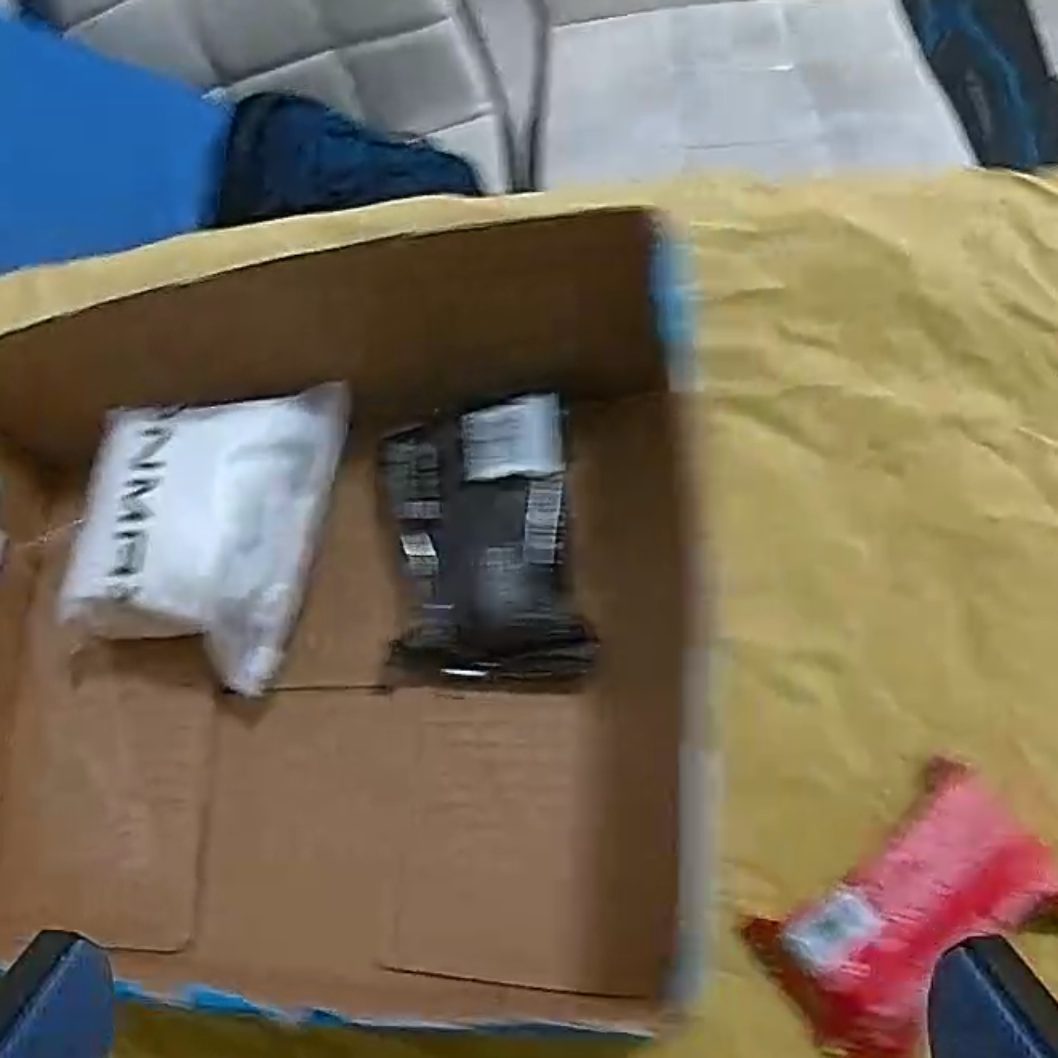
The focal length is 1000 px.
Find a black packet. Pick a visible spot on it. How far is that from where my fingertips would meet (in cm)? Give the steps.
Where the fingertips would meet: at (530, 914), depth ≈ 12.9 cm
Black packet: at (476, 487), depth ≈ 37.0 cm
Ahead = object depth - fingertip depth = 37.0 - 12.9 = 24.1 cm
Right of the fingertips ≈ -1.8 cm
Down from the fingertips ≈ -9.4 cm
Straight-line distance = √(ahead² + right² + down²) = √(24.1² + (-1.8)² + (-9.4)²) = 25.9 cm
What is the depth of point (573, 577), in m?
0.358
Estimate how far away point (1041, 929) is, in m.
0.271
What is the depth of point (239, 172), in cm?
83.6
